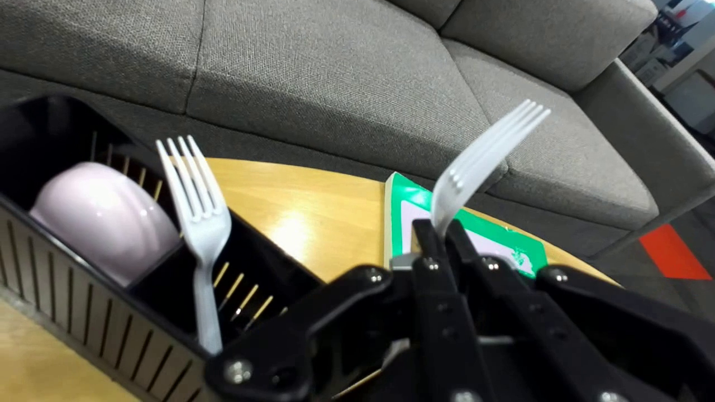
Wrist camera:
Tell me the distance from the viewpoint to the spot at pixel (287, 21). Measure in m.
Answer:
0.773 m.
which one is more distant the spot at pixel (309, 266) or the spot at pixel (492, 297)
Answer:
The spot at pixel (309, 266).
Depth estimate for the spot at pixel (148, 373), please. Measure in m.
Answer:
0.190 m.
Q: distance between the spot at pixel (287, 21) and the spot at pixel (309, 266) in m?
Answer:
0.596 m.
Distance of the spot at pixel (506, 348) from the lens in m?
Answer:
0.094 m.
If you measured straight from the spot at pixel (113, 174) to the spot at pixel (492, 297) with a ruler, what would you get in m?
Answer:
0.185 m.
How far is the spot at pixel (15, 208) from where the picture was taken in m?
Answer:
0.153 m.
